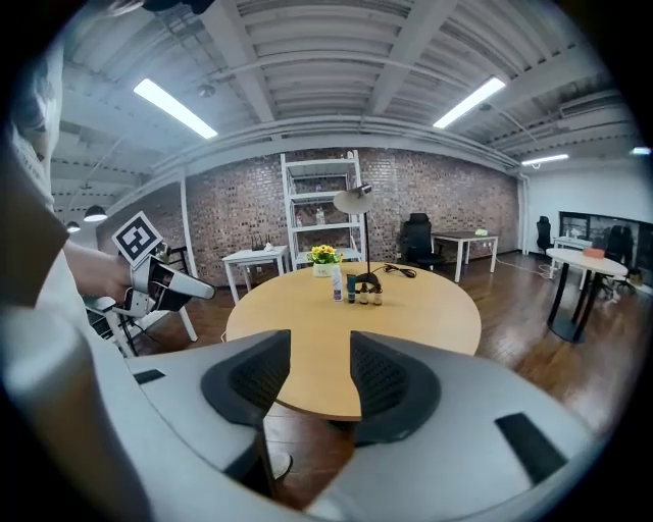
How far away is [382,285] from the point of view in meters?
0.683

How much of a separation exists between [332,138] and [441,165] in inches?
90.83

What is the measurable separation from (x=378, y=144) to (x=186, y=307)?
4.461m

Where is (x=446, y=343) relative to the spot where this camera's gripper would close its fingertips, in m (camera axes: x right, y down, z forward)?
(0.315, 0.169, 0.184)

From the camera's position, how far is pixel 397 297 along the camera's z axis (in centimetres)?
56.3

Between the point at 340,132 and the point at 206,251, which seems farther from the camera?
the point at 206,251

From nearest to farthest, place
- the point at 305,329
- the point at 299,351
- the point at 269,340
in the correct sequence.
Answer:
1. the point at 269,340
2. the point at 299,351
3. the point at 305,329

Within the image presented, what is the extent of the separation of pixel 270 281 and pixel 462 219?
3940 millimetres

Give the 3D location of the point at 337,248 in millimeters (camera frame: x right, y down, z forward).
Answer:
(256, -105, 2693)

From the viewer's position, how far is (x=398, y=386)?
0.057 metres

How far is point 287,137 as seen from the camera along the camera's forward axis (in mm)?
2308

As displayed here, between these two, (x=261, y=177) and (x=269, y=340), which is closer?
(x=269, y=340)

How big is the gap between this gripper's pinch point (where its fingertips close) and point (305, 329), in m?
0.376

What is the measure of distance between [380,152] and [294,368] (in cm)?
320.7

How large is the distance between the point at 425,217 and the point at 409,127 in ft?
5.237

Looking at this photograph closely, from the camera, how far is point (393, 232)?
2.672 m

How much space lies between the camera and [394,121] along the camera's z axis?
72.54 inches

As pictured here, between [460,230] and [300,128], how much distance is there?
12.233 ft

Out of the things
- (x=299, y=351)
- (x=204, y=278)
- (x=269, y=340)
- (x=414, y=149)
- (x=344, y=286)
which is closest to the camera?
(x=269, y=340)

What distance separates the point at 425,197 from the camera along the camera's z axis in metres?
2.575

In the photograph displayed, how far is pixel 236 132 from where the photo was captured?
1.807 m

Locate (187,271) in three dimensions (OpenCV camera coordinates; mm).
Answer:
(-2780, 363, 2552)

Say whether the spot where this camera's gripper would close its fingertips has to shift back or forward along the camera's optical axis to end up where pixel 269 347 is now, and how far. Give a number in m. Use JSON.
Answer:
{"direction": "back", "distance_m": 0.034}

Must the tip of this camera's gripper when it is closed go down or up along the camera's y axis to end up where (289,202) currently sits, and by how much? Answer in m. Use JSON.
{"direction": "up", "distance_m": 0.718}

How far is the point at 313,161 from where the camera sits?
1.811m

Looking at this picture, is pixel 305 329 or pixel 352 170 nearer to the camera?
pixel 305 329

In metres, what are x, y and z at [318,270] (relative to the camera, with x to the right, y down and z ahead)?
(-0.022, 0.095, 0.881)
